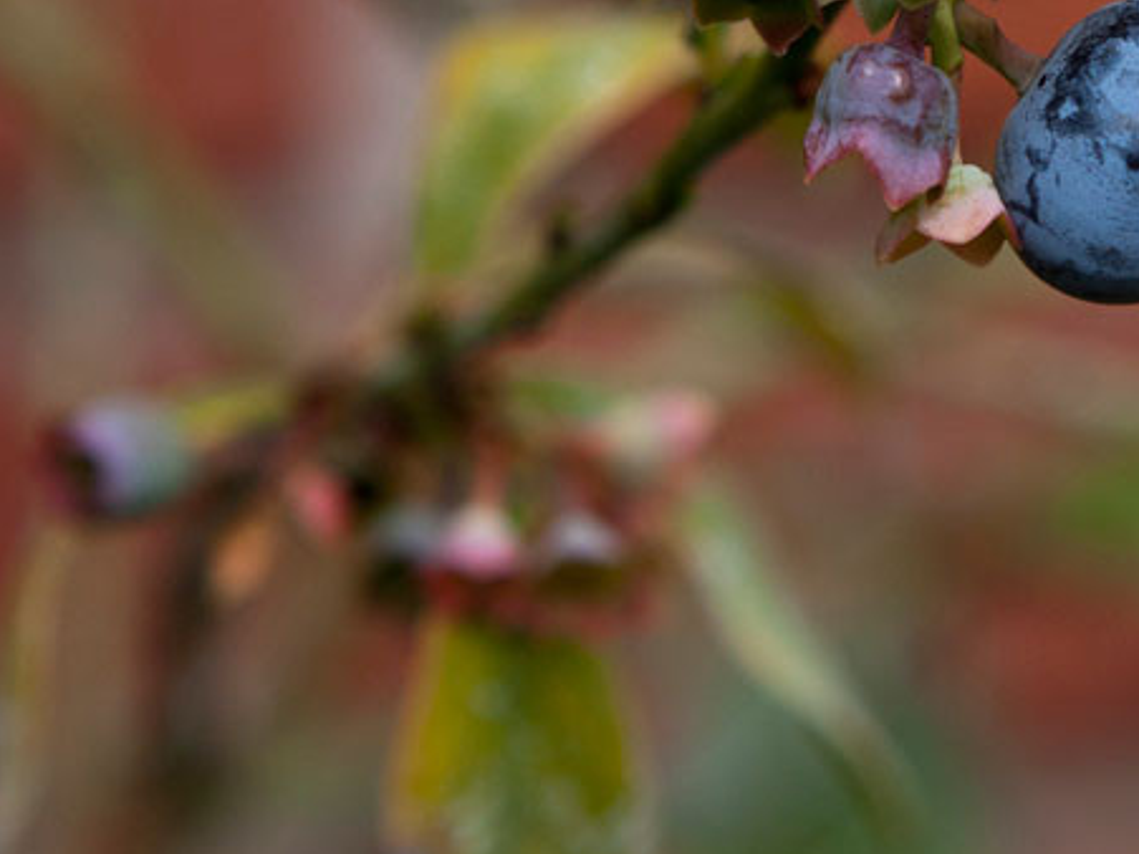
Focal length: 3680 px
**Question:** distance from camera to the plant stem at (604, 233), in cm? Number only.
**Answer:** 17.0

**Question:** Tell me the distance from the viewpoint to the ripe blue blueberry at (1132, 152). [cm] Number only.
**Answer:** 14.7

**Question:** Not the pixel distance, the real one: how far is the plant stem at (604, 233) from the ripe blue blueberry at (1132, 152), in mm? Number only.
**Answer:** 33

